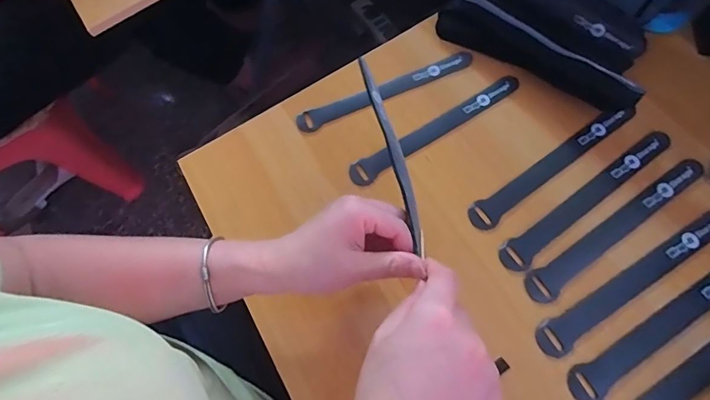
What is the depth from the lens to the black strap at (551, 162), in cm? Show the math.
Edges: (474, 226), (622, 109)
True size across the view ≈ 17.8 cm
Size in the image = √((622 - 474)² + (226 - 109)²) = 189 px
Focal length ≈ 430 px
Depth = focal length · true size / size in the image = 430 · 17.8 / 189 = 40.5 cm
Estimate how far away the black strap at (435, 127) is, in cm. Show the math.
Edges: (351, 180), (515, 77)
True size across the view ≈ 19.4 cm
Size in the image = √((515 - 351)² + (180 - 77)²) = 194 px
Depth = focal length · true size / size in the image = 430 · 19.4 / 194 = 43.0 cm
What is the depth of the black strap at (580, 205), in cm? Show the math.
Edges: (504, 267), (660, 132)
True size across the view ≈ 18.5 cm
Size in the image = √((660 - 504)² + (267 - 132)²) = 206 px
Depth = focal length · true size / size in the image = 430 · 18.5 / 206 = 38.6 cm
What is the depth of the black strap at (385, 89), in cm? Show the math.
Edges: (296, 126), (472, 59)
True size across the view ≈ 19.8 cm
Size in the image = √((472 - 296)² + (126 - 59)²) = 188 px
Depth = focal length · true size / size in the image = 430 · 19.8 / 188 = 45.3 cm
